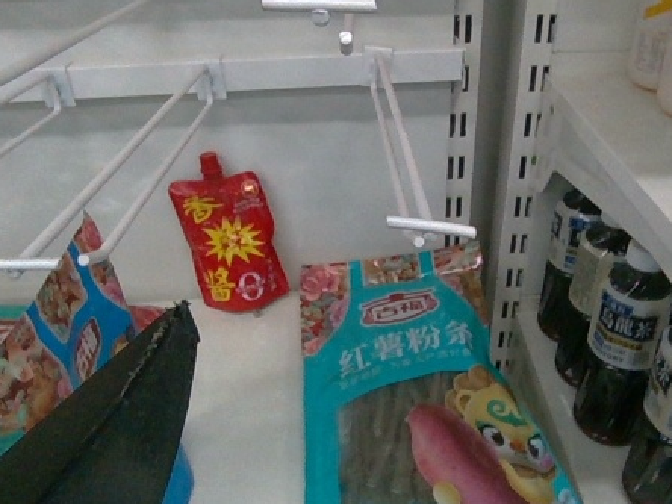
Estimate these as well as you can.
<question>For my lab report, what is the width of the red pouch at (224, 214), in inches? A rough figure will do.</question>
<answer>4 inches</answer>
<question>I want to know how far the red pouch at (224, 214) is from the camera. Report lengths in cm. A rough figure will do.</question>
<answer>61 centimetres</answer>
